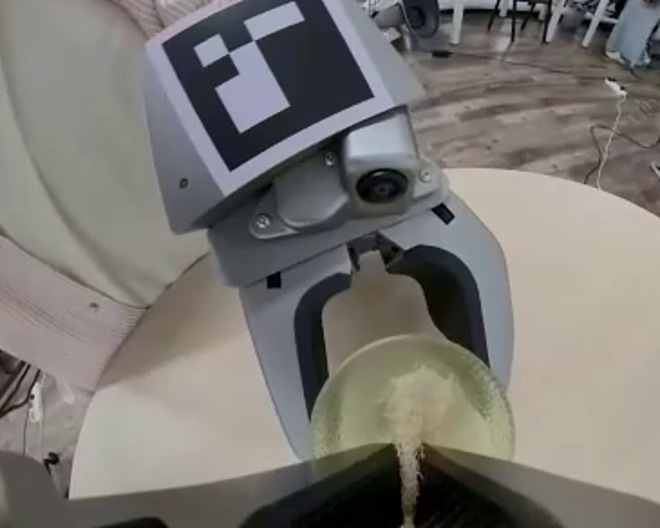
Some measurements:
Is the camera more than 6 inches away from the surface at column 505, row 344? No
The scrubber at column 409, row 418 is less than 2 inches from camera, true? No
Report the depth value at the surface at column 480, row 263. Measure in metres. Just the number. 0.105
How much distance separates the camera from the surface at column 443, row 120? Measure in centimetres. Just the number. 128.8
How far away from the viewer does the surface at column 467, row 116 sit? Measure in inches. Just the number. 50.0
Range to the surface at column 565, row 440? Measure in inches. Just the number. 4.6
